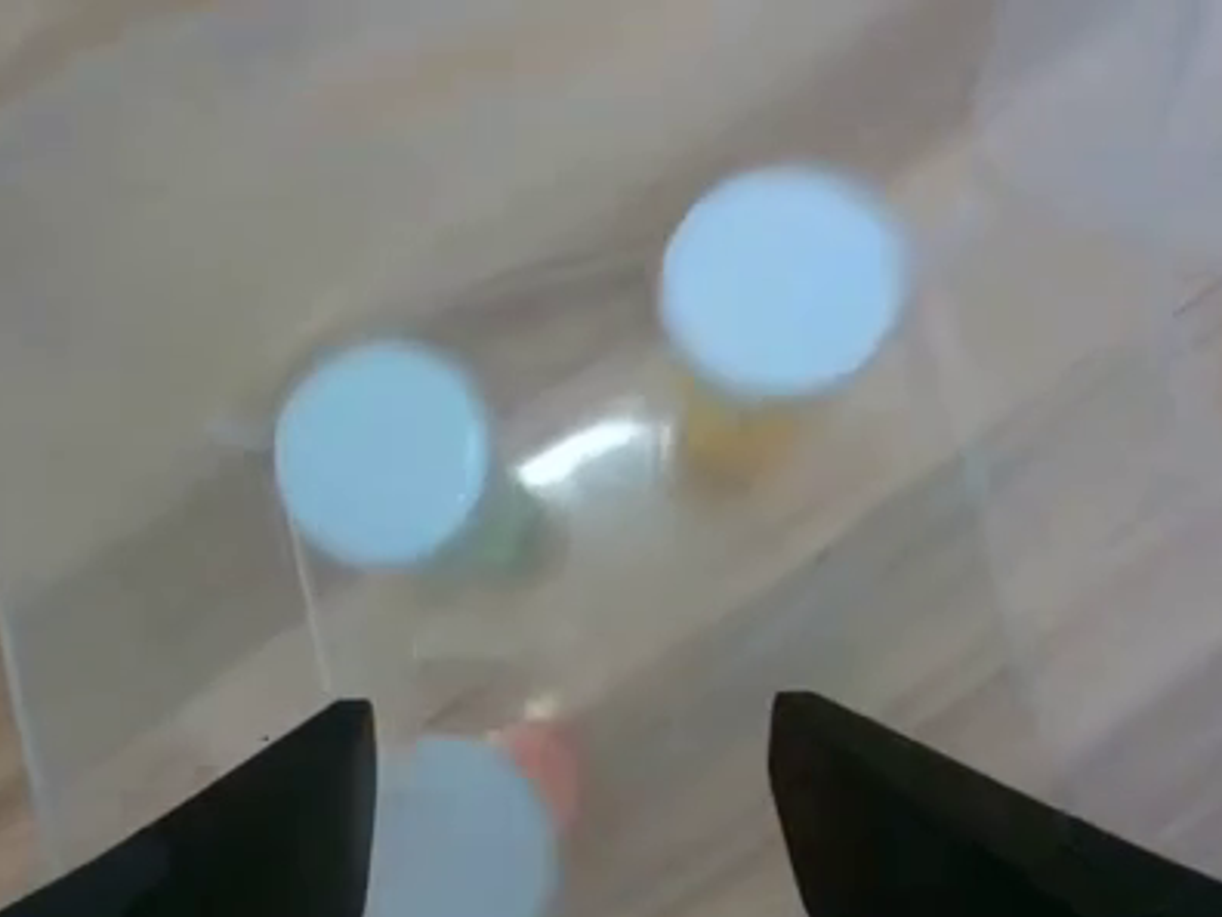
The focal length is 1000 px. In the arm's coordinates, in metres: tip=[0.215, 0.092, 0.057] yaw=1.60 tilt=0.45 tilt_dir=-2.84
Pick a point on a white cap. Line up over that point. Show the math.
White cap: at (387, 427)
Spot straight below the gripper: (583, 707)
Offset right in the image ~ -0.020 m
Offset up in the image ~ 0.036 m
Image right, in the arm's axes = (cos(yaw), sin(yaw)) = (cos(1.60), sin(1.60)) = (-0.029, 1.000)
Image up, in the arm's axes = (-sin(yaw), cos(yaw)) = (-1.000, -0.029)
Move = offset right * image right + offset up * image up = -0.020 * (-0.029, 1.000) + 0.036 * (-1.000, -0.029) = (-0.035, -0.021) m
New position = tip + move = (0.215, 0.092) + (-0.035, -0.021) = (0.180, 0.071) m
Distance to move = sqrt((-0.035)**2 + (-0.021)**2) = 0.041 m
Already lined up (within 0.02 m)? 0.041 >= 0.02, so no
